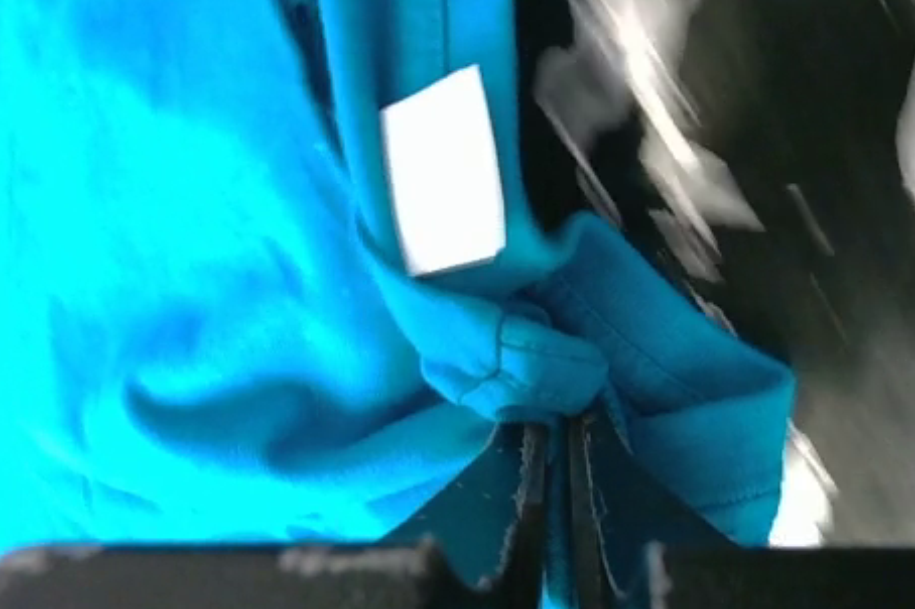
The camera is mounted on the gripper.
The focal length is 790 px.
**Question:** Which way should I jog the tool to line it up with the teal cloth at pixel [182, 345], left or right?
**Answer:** left

